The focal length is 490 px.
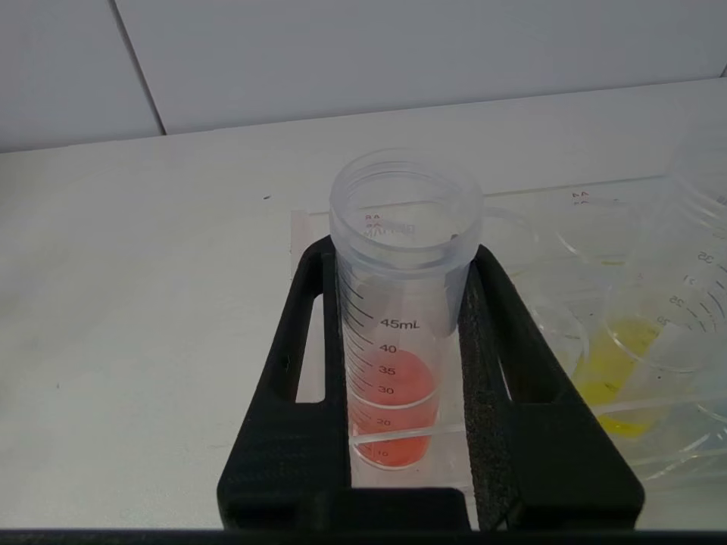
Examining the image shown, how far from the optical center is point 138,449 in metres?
0.20

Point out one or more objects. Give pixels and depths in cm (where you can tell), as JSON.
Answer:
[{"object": "white table", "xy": [101, 303], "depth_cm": 24.7}, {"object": "clear tube rack", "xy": [707, 446]}]

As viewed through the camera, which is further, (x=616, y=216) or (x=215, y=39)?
(x=215, y=39)

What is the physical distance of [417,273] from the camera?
10.1 centimetres

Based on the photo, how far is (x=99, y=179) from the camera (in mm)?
312

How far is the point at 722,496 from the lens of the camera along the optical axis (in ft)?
0.58

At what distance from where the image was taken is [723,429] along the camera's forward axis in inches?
7.61

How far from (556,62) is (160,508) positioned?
35.4cm

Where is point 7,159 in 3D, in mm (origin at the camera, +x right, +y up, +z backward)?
(-246, 78, -330)

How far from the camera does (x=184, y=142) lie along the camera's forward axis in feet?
1.10

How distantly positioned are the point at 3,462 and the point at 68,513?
41 mm

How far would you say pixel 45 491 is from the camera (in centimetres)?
18.7

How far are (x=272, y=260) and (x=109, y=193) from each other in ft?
0.42

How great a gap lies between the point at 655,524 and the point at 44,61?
0.39 m

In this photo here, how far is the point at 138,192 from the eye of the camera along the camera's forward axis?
30.3 cm

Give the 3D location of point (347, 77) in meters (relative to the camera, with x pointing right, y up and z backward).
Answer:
(-0.011, 0.132, -0.330)

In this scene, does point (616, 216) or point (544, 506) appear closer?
point (544, 506)

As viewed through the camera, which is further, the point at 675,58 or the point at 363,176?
the point at 675,58
